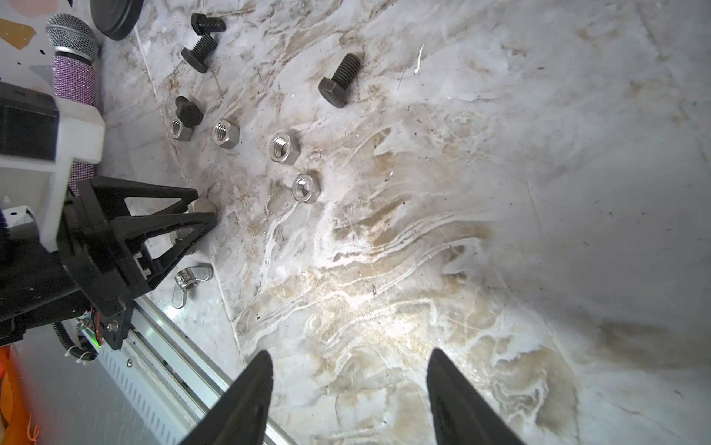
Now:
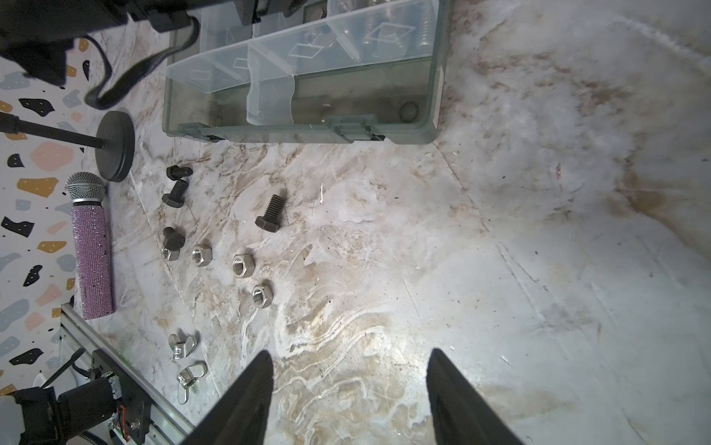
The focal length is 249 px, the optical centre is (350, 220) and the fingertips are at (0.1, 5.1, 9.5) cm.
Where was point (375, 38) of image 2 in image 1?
out of view
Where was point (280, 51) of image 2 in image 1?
out of view
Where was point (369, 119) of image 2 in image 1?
out of view
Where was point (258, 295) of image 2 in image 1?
[303, 186]
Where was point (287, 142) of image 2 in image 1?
out of view
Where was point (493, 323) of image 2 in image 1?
[661, 245]
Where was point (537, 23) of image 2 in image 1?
out of view
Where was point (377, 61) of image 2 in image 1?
out of view
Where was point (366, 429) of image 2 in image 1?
[427, 360]
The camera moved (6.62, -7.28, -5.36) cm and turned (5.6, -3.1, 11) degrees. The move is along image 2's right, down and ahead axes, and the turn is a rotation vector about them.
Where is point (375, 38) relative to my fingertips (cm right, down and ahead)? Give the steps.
In image 1: out of view, so can't triangulate
Depth by eye ≈ 17.5 cm
Right of the camera ≈ 1.8 cm
Down from the camera ≈ -11.9 cm
Offset = (right, down, depth) - fingertips = (1.8, -11.9, 17.5) - (0.1, 5.1, 9.5) = (1.7, -17.0, 8.0) cm
Between the fingers? no
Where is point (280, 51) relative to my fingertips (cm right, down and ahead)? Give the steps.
In image 1: out of view, so can't triangulate
Depth by eye ≈ 20.8 cm
Right of the camera ≈ -5.8 cm
Down from the camera ≈ -13.2 cm
Offset = (right, down, depth) - fingertips = (-5.8, -13.2, 20.8) - (0.1, 5.1, 9.5) = (-5.9, -18.3, 11.3) cm
Between the fingers? no
